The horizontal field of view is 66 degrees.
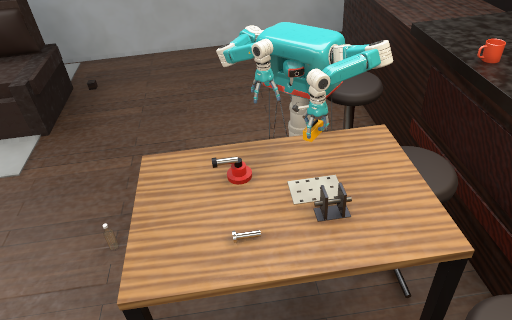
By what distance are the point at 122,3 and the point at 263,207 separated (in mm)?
4011

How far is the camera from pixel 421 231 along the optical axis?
4.632 ft

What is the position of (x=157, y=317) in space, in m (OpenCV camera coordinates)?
(-0.529, 0.846, 2.120)

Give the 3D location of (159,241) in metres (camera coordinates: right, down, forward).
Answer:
(-0.358, 0.302, 1.462)

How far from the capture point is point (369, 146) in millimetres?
1827

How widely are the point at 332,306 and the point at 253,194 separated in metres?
0.896

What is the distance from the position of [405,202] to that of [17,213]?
265.9cm

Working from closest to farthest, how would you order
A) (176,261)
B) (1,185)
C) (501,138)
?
(176,261) → (501,138) → (1,185)

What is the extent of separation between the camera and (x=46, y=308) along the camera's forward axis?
7.254 feet

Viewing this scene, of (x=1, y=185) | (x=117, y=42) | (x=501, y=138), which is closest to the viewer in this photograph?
(x=501, y=138)

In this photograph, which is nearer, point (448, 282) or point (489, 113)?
point (448, 282)

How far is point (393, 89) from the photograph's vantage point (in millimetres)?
2963

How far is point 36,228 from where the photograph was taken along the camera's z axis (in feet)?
8.898

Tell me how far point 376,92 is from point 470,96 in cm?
53.9

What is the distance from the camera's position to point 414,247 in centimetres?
135.9

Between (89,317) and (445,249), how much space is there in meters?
1.834

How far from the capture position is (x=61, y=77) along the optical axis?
410.4 cm

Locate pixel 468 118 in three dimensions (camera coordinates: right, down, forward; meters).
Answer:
(1.113, -0.217, 2.065)

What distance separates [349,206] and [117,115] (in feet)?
9.681

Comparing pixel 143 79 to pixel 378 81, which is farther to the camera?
pixel 143 79

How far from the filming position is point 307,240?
1416 mm

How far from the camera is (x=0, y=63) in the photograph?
3.746 metres

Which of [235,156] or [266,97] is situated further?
[266,97]
